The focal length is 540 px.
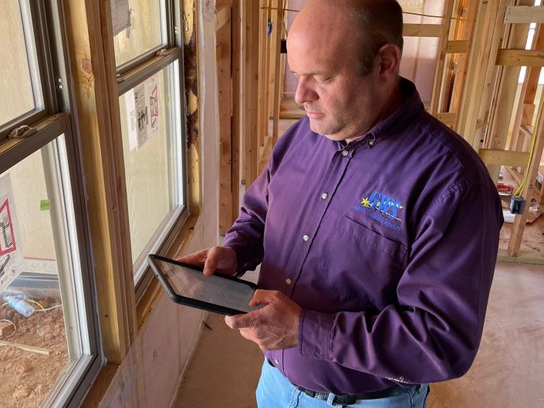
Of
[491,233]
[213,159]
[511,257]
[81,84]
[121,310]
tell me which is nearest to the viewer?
[491,233]

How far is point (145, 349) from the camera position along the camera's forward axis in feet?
6.09

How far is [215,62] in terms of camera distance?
2.59 metres

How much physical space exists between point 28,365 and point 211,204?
59.3 inches

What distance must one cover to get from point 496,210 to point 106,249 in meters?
0.95

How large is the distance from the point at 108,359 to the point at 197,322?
117 cm

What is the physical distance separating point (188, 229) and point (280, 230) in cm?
116

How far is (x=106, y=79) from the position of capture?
131 centimetres

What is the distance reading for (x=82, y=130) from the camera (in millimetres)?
1296

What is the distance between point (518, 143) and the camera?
4766 mm

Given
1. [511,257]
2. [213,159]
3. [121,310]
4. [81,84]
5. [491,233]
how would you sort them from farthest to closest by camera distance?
[511,257], [213,159], [121,310], [81,84], [491,233]

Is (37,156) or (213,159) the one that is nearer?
(37,156)

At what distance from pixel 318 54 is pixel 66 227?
76cm

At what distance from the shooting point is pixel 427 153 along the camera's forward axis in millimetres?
1090

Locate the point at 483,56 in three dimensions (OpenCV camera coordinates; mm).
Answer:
(1183, -826, 3073)

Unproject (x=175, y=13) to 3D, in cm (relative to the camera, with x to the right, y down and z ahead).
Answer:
(-39, -77, 216)

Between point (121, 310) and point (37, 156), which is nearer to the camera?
point (37, 156)

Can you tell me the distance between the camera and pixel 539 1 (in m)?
4.97

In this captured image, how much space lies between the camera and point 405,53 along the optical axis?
671 cm

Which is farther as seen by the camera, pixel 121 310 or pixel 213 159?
pixel 213 159

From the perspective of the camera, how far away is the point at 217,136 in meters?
2.78

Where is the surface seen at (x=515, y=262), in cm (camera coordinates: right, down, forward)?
(158, 38, 359)

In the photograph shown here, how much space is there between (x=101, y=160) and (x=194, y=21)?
1062 mm
